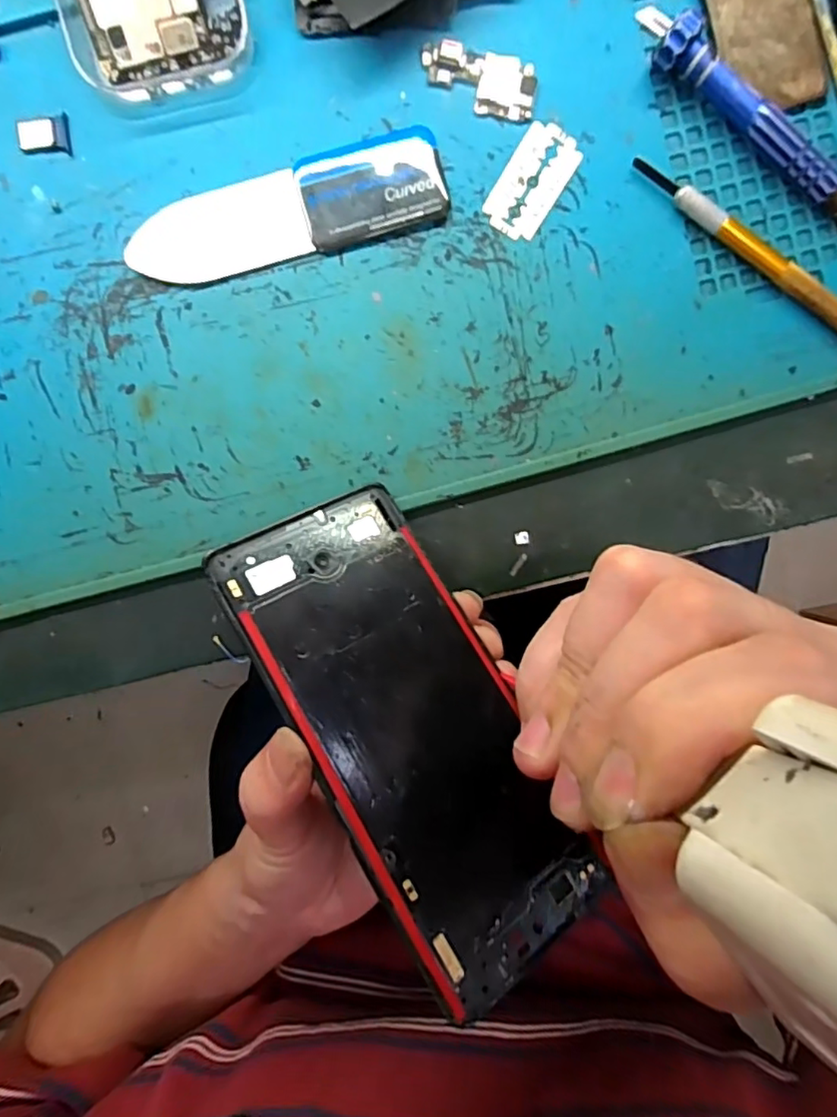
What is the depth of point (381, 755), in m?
0.197
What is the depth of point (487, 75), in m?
0.217
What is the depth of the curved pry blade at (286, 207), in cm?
22.2
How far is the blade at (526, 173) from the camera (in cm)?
22.3
